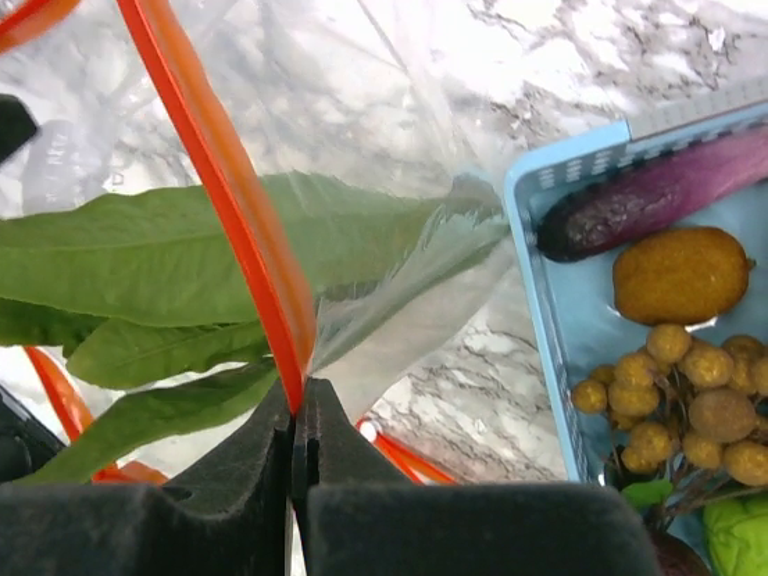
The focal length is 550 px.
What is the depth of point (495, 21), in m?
0.363
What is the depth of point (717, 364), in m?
0.273
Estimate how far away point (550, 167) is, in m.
0.292
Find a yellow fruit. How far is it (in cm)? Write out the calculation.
Location: (722, 417)
Edges: (703, 435), (742, 396)
Apparent size = √((742 - 703)² + (435 - 396)²) = 55 px
Physical size ≈ 2.7 cm
Distance from the camera = focal length · physical size / apparent size = 550 · 2.7 / 55 = 27.0 cm
